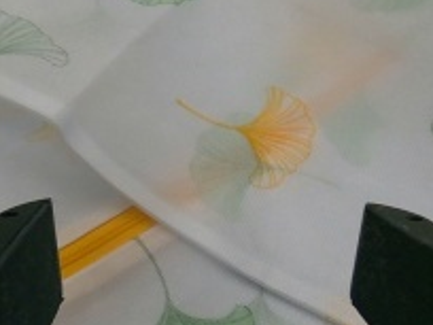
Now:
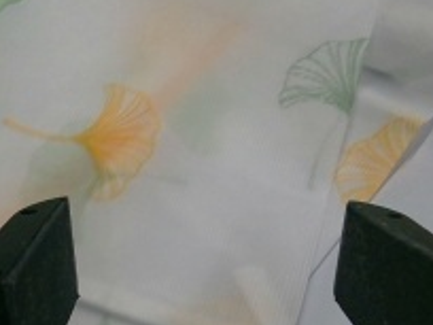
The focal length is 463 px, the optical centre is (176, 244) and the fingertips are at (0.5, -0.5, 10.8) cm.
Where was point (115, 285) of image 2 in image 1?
[272, 265]
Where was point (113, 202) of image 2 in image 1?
[271, 191]
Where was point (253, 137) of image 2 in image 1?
[405, 155]
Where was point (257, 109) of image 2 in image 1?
[409, 131]
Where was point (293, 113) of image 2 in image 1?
out of view
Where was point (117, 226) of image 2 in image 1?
[275, 213]
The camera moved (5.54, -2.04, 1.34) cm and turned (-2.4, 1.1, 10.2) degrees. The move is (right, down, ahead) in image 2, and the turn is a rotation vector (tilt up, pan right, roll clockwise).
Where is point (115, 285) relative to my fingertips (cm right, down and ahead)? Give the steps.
Match in image 1: (272, 265)
Lens distortion: small
Corrected for the turn = (272, 265) rotated by (2.4, -1.1, -10.2) degrees = (263, 229)
Shift in x = 263 - 115 = 148 px
Pixels from centre = 263 - 176 = 87 px
Depth = (focal length · move right - pixels from centre · move ahead) / shift = (463 · 5.54 - 87 · 1.34) / 148 = (2565.02 - 116.58) / 148 = 2448.44 / 148 = 16.5 cm
Right of the camera = (x - centre x) · depth / focal length = (115 - 176) · 16.5 / 463 = -2.2 cm
Down from the camera = (y - centre y) · depth / focal length = (285 - 244) · 16.5 / 463 = 1.5 cm
From the fingertips = (right, down, depth) - fingertips = (-2.2, 1.5, 16.5) - (0.5, -0.5, 10.8) = (-2.7, 2.0, 5.7) cm
Between the fingers? no
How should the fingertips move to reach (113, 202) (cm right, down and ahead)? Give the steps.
Match in image 1: (271, 191)
Lens distortion: small
Corrected for the turn = (271, 191) rotated by (2.4, -1.1, -10.2) degrees = (250, 156)
Shift in x = 250 - 113 = 137 px
Pixels from centre = 250 - 176 = 74 px
Depth = (focal length · move right - pixels from centre · move ahead) / shift = (463 · 5.54 - 74 · 1.34) / 137 = (2565.02 - 99.16) / 137 = 2465.86 / 137 = 18.0 cm
Right of the camera = (x - centre x) · depth / focal length = (113 - 176) · 18.0 / 463 = -2.4 cm
Down from the camera = (y - centre y) · depth / focal length = (202 - 244) · 18.0 / 463 = -1.6 cm
From the fingertips = (right, down, depth) - fingertips = (-2.4, -1.6, 18.0) - (0.5, -0.5, 10.8) = (-2.9, -1.1, 7.2) cm
Between the fingers? no
